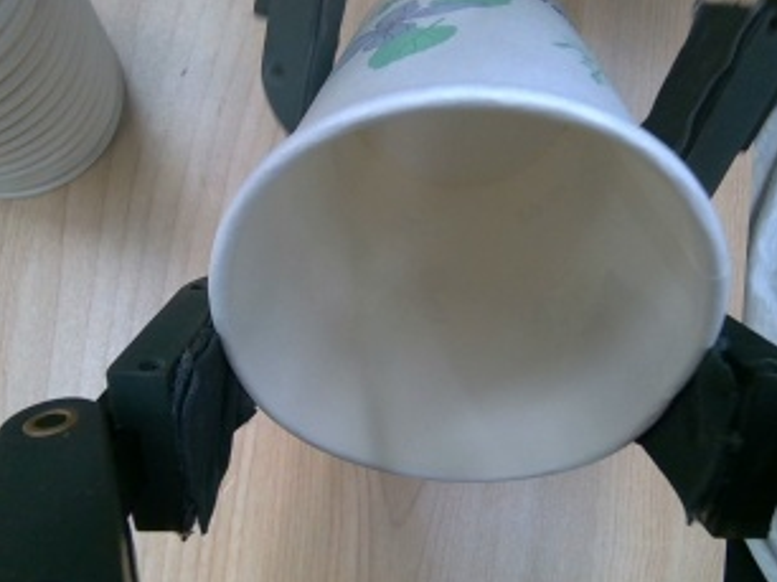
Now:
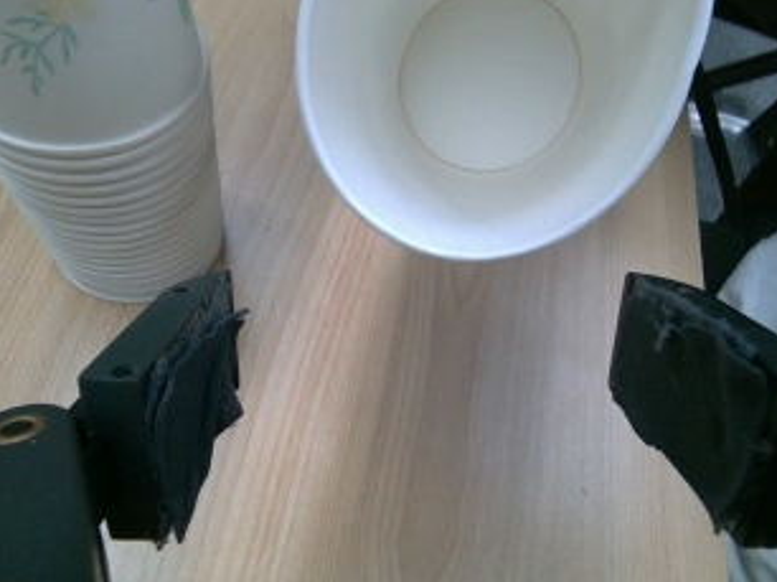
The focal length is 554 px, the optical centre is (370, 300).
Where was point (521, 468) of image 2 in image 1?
hidden
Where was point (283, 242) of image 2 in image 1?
[206, 91]
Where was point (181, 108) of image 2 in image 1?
out of view
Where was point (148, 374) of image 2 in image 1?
on the gripper
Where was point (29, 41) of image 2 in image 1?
out of view
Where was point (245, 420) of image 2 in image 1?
hidden
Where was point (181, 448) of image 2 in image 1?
on the gripper
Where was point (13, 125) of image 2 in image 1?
out of view
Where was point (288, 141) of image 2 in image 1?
out of view
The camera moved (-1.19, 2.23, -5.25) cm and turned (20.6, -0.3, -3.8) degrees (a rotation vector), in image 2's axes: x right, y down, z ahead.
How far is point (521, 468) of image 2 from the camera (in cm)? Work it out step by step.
Same point in image 1: hidden, so can't triangulate
Depth by eye ≈ 22.6 cm
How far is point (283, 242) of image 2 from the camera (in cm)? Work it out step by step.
Same point in image 1: (206, 91)
Lens distortion: small
With the camera's turn undone = (206, 91) rotated by (-20.6, 0.3, 3.8) degrees = (227, 290)
Shift in x = 227 − 283 = -56 px
Pixels from centre = 227 − 370 = -143 px
Depth = (focal length × move right − pixels from centre × move ahead) / shift = (554 × (-1.19) − (-143) × (-5.25)) / (-56) = (-659.26 − 750.75) / (-56) = -1410.01 / (-56) = 25.2 cm
